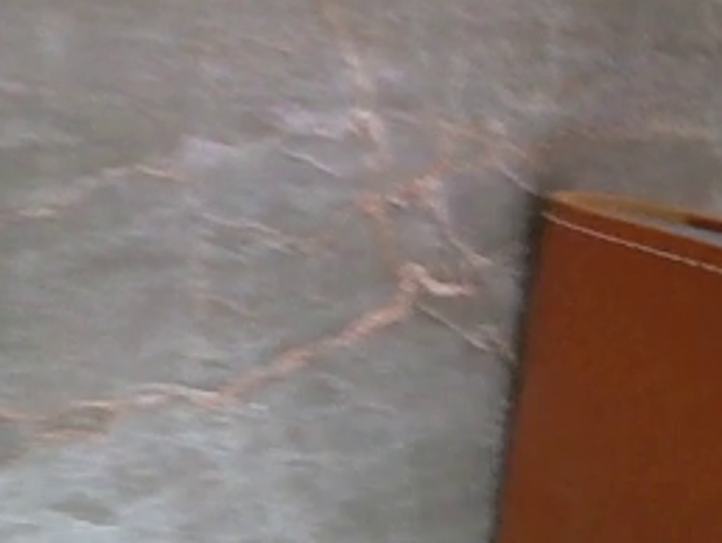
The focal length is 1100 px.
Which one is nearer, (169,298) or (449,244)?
(169,298)

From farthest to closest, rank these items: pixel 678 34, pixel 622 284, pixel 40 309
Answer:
pixel 678 34
pixel 622 284
pixel 40 309

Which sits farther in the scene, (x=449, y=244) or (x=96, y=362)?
(x=449, y=244)

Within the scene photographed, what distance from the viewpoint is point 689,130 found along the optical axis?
209 mm

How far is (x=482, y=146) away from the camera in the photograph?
186 millimetres

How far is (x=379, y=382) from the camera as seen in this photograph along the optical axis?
7.32 inches

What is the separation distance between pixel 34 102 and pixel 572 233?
9.0cm

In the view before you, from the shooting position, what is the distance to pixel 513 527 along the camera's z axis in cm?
20.0

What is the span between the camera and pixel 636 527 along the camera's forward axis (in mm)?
174

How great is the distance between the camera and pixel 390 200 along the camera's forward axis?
0.588 ft

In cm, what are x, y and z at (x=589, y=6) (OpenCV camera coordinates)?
(4.0, -4.6, 19.1)

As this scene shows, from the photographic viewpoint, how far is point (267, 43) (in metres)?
0.16

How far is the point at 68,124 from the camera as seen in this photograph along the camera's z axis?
0.15 metres

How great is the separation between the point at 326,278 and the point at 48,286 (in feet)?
0.14

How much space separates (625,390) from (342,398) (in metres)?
0.04

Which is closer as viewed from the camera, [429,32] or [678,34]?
[429,32]

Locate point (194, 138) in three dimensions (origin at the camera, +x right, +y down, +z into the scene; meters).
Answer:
(-0.025, -0.020, 0.160)

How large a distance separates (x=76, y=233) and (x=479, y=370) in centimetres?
7.7

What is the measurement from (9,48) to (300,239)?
2.11 inches

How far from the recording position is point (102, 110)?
0.499 feet

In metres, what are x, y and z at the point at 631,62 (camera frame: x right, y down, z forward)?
(0.048, -0.038, 0.198)

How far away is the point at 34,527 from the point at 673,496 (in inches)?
3.69

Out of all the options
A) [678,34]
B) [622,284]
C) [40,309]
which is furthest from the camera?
[678,34]
